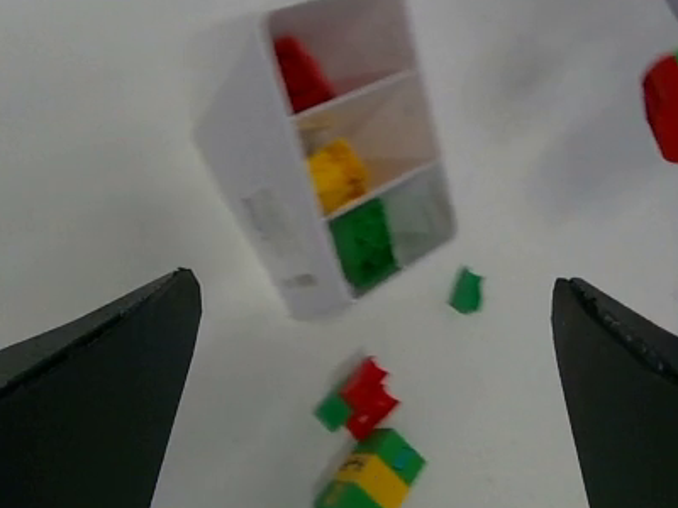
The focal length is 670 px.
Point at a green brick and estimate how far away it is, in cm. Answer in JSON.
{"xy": [385, 442], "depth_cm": 38.9}
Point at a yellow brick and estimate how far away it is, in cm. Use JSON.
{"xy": [361, 468], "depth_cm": 38.0}
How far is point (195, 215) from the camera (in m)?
0.40
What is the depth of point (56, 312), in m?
0.35
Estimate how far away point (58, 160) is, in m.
0.37
